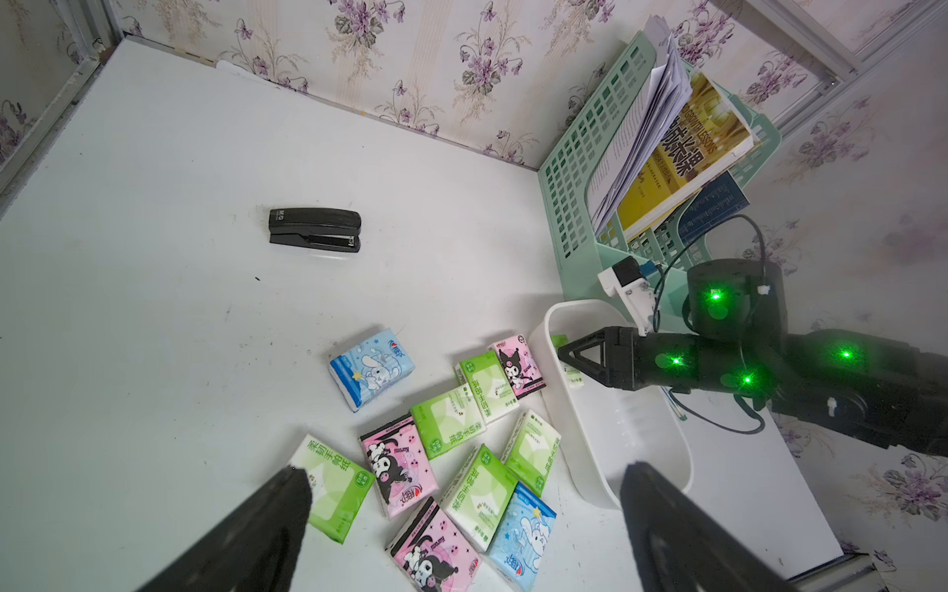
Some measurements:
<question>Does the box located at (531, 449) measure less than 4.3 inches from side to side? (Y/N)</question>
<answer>Y</answer>
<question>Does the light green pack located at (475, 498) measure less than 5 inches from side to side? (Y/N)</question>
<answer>Y</answer>
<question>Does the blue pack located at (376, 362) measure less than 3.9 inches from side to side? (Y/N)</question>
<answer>Y</answer>
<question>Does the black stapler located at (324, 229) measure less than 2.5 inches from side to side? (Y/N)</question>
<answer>Y</answer>
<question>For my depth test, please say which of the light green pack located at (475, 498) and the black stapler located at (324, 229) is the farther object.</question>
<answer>black stapler</answer>
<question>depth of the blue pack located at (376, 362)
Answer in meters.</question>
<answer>0.359</answer>
